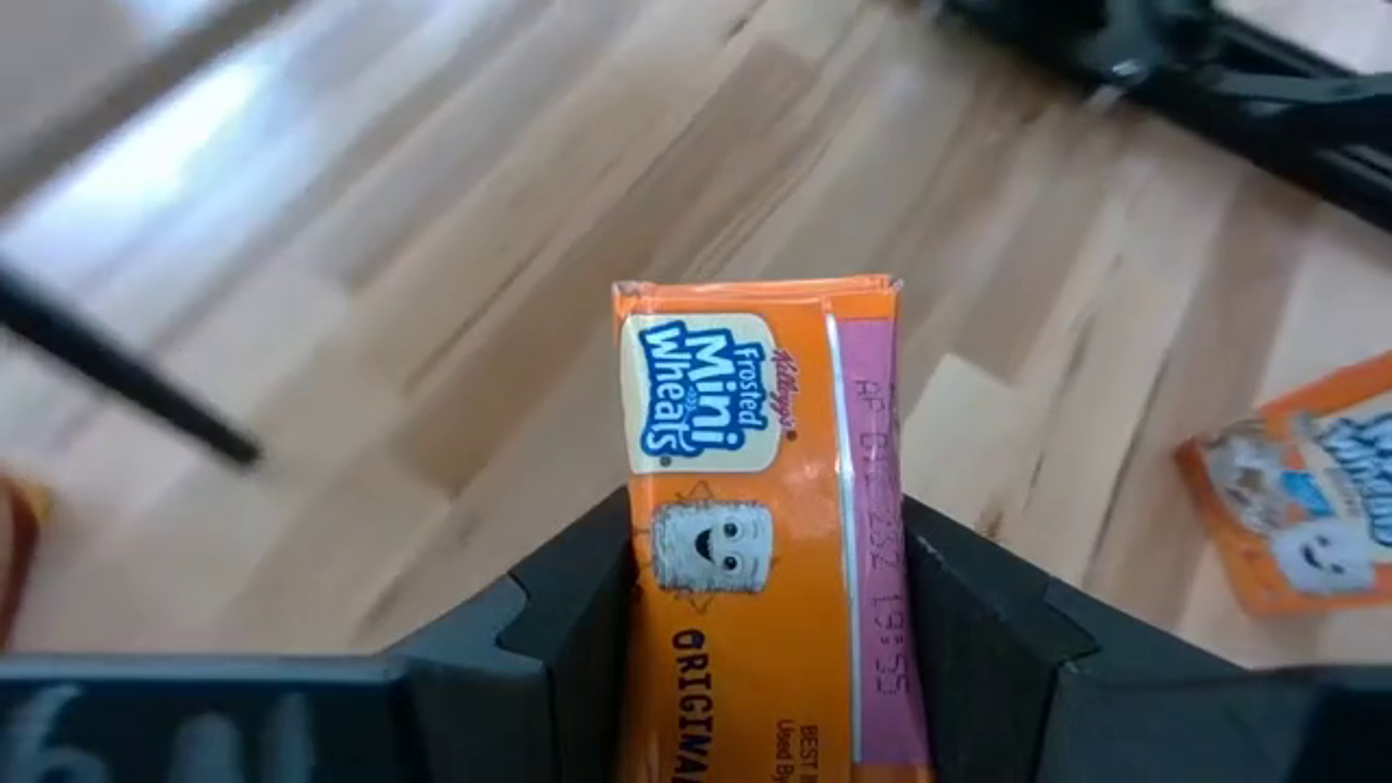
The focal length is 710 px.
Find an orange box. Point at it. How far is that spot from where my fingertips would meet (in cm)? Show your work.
Where the fingertips would meet: at (765, 521), depth ≈ 11.0 cm
Orange box: at (764, 523), depth ≈ 8.5 cm
Ahead = object depth - fingertip depth = 8.5 - 11.0 = -2.5 cm
Right of the fingertips ≈ -0.2 cm
Down from the fingertips ≈ -0.4 cm
Total distance = √(ahead² + right² + down²) = √((-2.5)² + (-0.2)² + (-0.4)²) = 2.5 cm
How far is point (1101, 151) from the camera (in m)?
0.372
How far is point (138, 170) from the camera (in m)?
0.314
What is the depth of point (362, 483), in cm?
27.1
